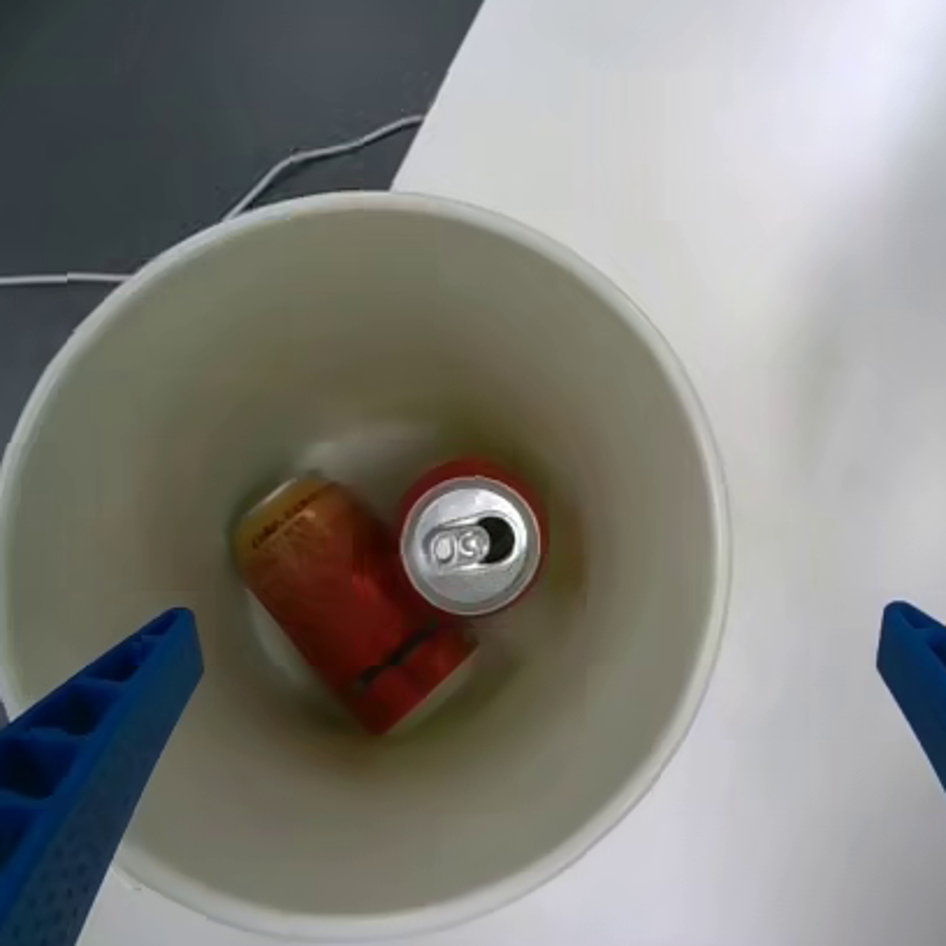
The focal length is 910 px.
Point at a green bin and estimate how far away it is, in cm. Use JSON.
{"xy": [657, 418], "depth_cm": 30.0}
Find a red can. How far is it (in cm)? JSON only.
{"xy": [476, 546], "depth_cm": 34.7}
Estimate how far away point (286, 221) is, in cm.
27.8
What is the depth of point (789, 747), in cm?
49.1
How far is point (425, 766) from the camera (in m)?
0.349
